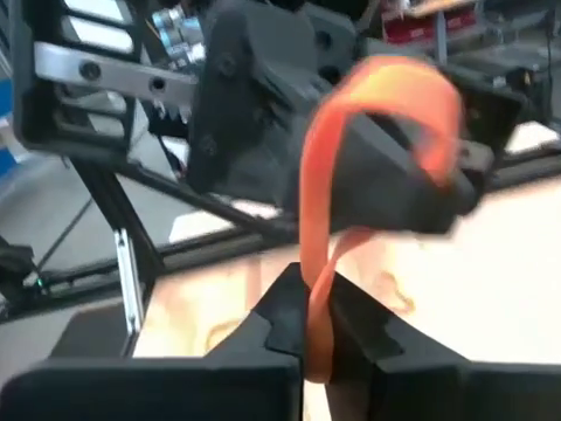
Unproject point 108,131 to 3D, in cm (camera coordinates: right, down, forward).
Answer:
(-6.3, -2.9, 13.8)

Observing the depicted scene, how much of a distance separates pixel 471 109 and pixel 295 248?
46.6 centimetres

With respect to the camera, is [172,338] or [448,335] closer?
[448,335]

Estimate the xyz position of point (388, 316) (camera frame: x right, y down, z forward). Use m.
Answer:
(0.021, 0.021, 0.074)

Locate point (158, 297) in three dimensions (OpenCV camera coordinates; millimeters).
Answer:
(-194, 139, 600)

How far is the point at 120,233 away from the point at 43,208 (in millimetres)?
3212

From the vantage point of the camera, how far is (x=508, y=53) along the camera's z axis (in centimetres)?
207.7

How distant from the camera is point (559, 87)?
1914mm

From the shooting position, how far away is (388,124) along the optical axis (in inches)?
3.55

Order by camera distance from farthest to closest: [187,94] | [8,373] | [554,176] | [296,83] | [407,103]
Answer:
[8,373] → [554,176] → [187,94] → [296,83] → [407,103]

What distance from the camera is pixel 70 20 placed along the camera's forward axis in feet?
0.388

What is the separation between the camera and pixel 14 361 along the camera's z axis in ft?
5.878

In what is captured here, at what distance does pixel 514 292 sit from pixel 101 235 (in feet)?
8.748

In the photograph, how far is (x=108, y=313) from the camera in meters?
1.916

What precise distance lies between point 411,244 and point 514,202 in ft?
0.557

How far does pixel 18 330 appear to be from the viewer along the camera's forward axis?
1.999 m

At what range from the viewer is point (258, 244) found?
623mm

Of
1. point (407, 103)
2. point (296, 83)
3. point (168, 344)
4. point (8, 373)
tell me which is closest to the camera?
point (407, 103)

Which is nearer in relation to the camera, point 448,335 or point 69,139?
point 69,139

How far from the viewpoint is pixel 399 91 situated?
71 mm

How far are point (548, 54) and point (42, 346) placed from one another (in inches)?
113.79

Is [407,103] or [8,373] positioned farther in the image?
[8,373]

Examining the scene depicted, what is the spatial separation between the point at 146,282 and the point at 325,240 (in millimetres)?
604
